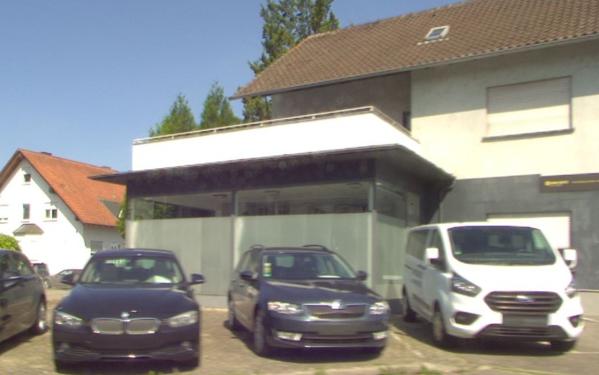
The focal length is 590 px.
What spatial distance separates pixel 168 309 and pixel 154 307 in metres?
0.17

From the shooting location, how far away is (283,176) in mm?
14766

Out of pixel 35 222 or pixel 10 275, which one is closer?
pixel 10 275

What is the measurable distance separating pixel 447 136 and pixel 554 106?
2.61 m

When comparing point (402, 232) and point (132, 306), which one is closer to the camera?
point (132, 306)

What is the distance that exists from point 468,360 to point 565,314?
1.45 m

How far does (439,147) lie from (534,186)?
2662 millimetres

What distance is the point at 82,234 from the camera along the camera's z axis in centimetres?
4202

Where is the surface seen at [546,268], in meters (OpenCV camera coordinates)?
(3.60, 1.18, 9.21)

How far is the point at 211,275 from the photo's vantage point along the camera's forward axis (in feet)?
50.9

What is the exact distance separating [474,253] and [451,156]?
6.71m

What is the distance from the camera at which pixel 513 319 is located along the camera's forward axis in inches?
341

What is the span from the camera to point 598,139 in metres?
15.6

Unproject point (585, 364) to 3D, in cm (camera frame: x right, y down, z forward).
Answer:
(389, 236, 852)

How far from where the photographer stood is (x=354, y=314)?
24.3ft

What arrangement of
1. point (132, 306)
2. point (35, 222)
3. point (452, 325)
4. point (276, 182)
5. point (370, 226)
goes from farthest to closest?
point (35, 222) → point (276, 182) → point (370, 226) → point (452, 325) → point (132, 306)

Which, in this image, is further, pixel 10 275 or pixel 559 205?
pixel 559 205

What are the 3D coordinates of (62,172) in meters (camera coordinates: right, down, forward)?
(-19.14, -1.24, 46.15)

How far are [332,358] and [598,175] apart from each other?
10421 mm

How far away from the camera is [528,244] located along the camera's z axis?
1085 cm

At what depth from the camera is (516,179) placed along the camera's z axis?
1631cm

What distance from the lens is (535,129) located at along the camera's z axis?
16338mm

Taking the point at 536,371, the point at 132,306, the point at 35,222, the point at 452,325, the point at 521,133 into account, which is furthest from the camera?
the point at 35,222
